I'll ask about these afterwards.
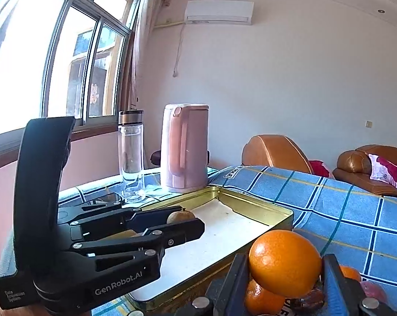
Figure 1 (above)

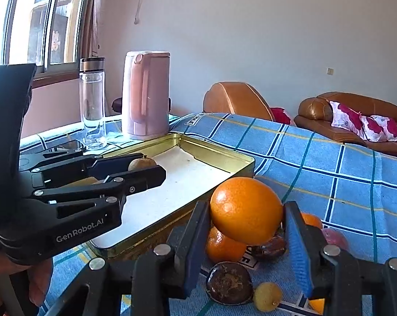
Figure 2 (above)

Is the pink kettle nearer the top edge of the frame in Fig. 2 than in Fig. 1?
Yes
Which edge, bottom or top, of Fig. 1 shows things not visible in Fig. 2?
Top
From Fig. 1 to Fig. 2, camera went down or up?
Down
